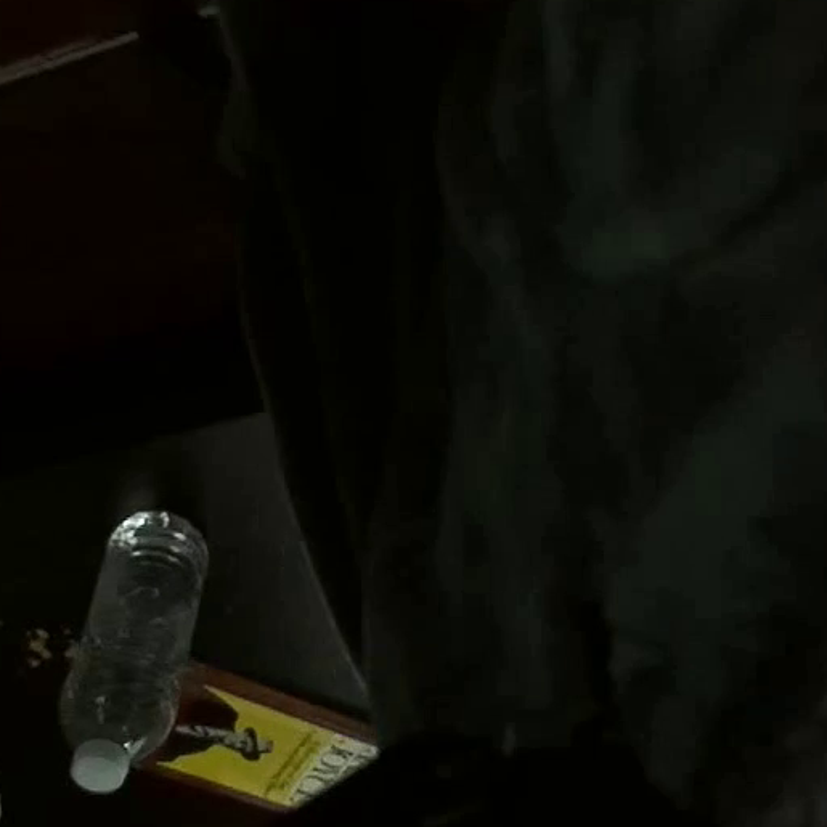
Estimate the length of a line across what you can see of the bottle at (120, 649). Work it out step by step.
Actual span ~ 6.3 cm
Edges: (81, 638), (183, 667)
Span in pixels = sqrt((183 - 81)**2 + (667 - 638)**2) = 106 px
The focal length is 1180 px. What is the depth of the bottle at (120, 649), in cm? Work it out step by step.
Depth = focal length * actual span / span in pixels = 1180 * 6.3 / 106 = 70.1 cm
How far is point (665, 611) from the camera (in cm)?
16.0
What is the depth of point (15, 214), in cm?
108.5
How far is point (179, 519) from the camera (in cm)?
74.9
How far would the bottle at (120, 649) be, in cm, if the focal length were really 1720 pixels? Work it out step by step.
Depth = focal length * actual span / span in pixels = 1720 * 6.3 / 106 = 102.2 cm
